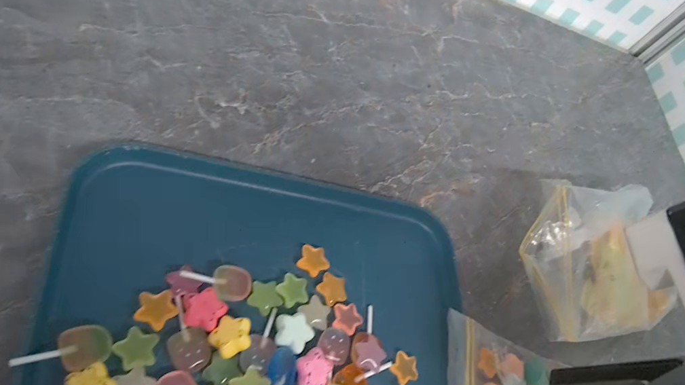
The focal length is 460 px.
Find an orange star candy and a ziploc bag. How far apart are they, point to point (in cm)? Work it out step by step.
Orange star candy: pixel (313, 263), depth ≈ 31.3 cm
Ziploc bag: pixel (594, 297), depth ≈ 41.9 cm
Offset in the image plane ≈ 24.3 cm
Depth offset = 41.9 - 31.3 = 10.6 cm
Straight-line distance = sqrt(offset in the image plane^2 + depth offset^2) = sqrt(24.3^2 + 10.6^2) = 26.5 cm
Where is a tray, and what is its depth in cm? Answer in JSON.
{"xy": [159, 209], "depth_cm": 28.1}
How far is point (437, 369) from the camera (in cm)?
33.8
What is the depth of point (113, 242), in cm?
26.0
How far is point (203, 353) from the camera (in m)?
0.26
